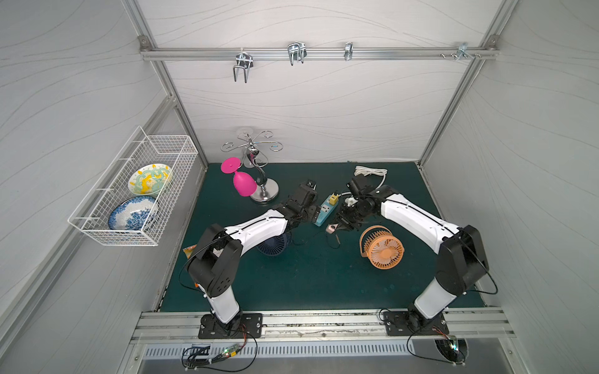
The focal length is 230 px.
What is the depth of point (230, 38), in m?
0.81
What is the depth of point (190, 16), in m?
0.77
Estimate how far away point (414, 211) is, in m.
0.56
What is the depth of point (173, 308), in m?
0.80
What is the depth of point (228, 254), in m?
0.46
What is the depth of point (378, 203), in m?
0.61
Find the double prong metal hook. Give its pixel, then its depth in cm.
(244, 60), 80.2 cm
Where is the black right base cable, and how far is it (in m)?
(451, 363), 0.692 m
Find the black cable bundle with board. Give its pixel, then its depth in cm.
(196, 358), 70.0 cm
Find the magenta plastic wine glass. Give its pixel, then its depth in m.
(244, 184), 0.927 m
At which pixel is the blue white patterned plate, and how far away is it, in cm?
(130, 214), 63.7 cm
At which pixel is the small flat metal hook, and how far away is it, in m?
(348, 54), 0.800 m
